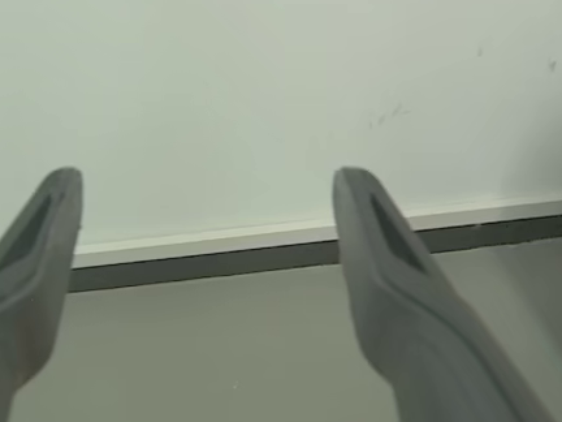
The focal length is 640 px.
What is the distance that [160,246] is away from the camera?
74.1cm

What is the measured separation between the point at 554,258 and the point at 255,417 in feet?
1.442

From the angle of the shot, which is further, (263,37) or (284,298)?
(284,298)

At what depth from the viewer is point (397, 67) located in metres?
0.687

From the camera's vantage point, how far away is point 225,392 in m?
0.671

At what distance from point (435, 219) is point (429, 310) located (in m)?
0.731

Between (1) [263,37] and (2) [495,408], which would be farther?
(1) [263,37]

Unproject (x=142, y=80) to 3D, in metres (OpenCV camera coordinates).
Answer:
(-0.141, -0.135, 0.632)

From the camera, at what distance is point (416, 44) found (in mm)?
678

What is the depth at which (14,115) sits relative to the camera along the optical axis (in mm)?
623

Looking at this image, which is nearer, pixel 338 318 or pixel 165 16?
pixel 165 16

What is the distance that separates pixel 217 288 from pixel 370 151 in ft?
0.814

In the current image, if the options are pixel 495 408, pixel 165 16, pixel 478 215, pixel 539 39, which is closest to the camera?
pixel 495 408

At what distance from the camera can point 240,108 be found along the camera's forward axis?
26.53 inches

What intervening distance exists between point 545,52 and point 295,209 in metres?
0.325

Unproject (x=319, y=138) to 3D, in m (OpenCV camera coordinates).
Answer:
(0.044, -0.082, 0.717)

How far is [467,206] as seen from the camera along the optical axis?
2.658ft

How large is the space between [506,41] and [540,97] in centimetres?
9.0

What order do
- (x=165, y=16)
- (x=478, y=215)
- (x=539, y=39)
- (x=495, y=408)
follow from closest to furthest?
1. (x=495, y=408)
2. (x=165, y=16)
3. (x=539, y=39)
4. (x=478, y=215)

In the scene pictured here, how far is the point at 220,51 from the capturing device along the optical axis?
24.94 inches

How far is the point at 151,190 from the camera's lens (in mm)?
709

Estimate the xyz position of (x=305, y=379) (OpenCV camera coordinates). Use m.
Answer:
(0.025, 0.178, 0.688)

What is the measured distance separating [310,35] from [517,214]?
1.194 feet
